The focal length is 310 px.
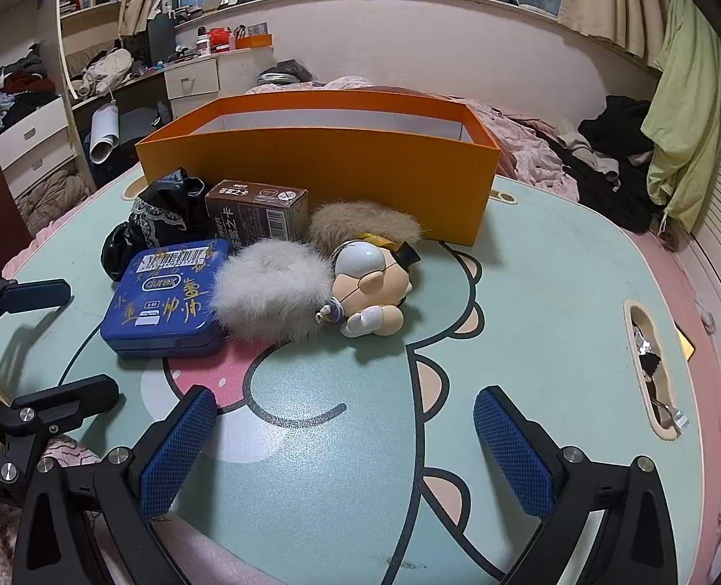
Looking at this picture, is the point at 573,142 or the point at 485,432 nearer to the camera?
the point at 485,432

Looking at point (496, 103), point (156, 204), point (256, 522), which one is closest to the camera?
point (256, 522)

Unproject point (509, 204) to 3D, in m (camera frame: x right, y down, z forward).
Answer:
(0.122, -0.072, 0.223)

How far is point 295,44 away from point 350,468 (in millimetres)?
1643

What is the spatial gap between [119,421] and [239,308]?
74 millimetres

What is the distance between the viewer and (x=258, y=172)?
0.163 metres

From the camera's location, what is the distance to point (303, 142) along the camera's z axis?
0.480ft

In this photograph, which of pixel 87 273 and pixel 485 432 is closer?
pixel 485 432

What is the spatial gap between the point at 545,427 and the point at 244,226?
6.59 inches

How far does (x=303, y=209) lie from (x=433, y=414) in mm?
110

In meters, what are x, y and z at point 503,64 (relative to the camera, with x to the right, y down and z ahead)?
(0.599, -0.939, 0.902)

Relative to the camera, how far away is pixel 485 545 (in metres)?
0.069

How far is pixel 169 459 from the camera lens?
64 millimetres

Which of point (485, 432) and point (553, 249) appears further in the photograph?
point (553, 249)

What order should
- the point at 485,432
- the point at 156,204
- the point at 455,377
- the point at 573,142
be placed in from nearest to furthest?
the point at 485,432 → the point at 455,377 → the point at 156,204 → the point at 573,142

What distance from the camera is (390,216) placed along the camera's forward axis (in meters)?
0.151

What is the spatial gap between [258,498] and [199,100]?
5.016 ft

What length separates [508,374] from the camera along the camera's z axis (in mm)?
117

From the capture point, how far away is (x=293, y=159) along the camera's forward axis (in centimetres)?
15.5

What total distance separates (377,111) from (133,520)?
0.282 metres

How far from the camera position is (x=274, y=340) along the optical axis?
0.402ft

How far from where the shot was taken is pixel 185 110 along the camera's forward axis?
1.114 metres

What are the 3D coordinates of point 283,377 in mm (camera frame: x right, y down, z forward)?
(-30, 33, 114)
